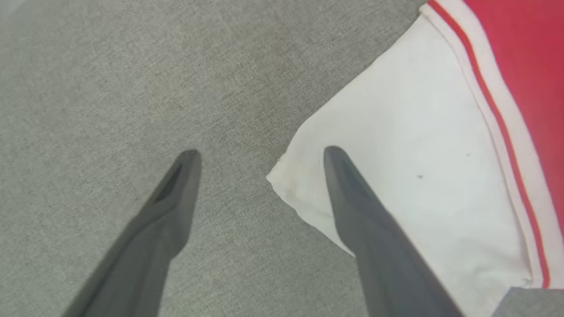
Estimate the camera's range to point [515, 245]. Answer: 16.9 centimeters
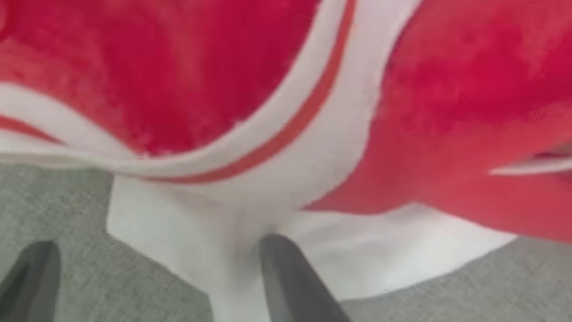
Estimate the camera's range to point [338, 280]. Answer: 11.7 centimeters
